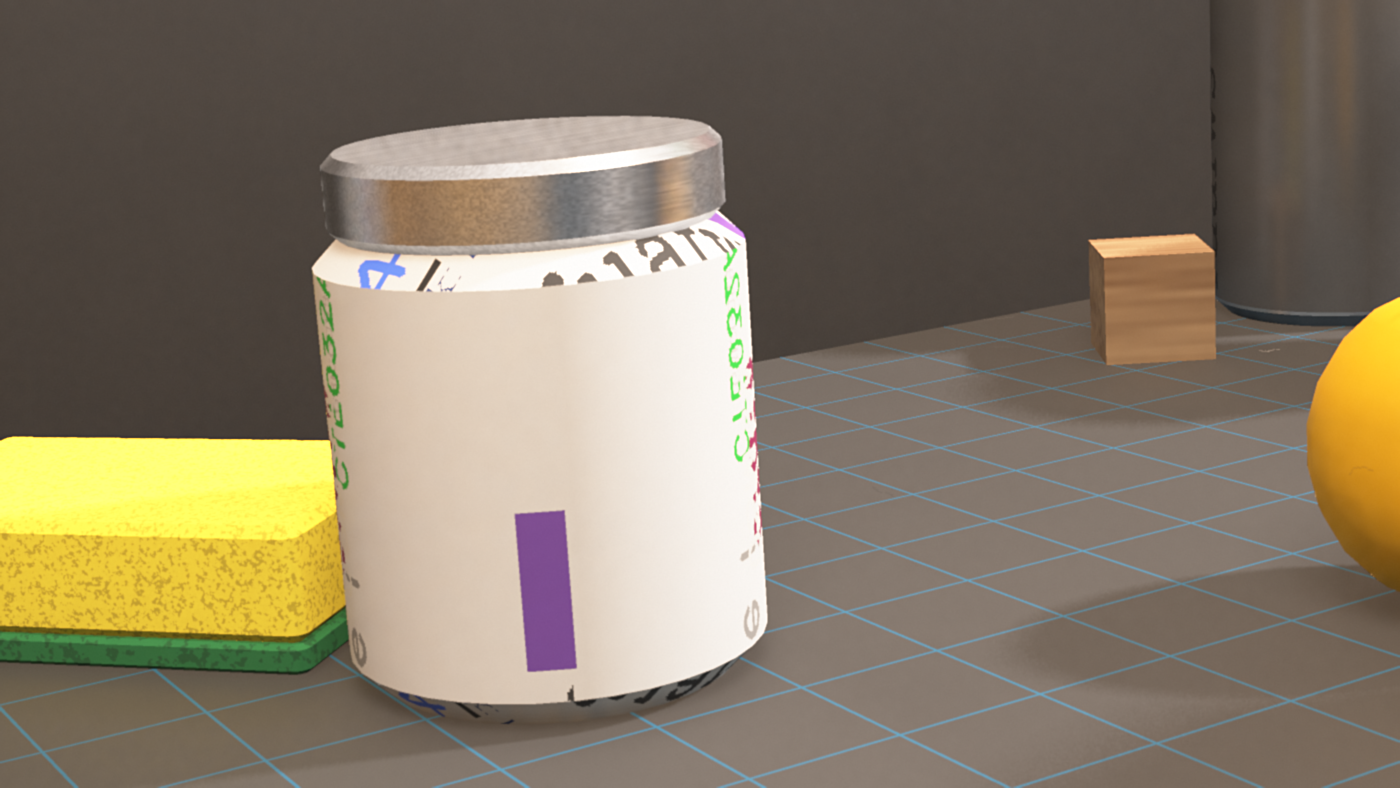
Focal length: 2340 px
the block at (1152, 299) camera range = 26 inches
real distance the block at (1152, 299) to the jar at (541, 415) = 12 inches
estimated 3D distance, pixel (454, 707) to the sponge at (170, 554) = 3 inches
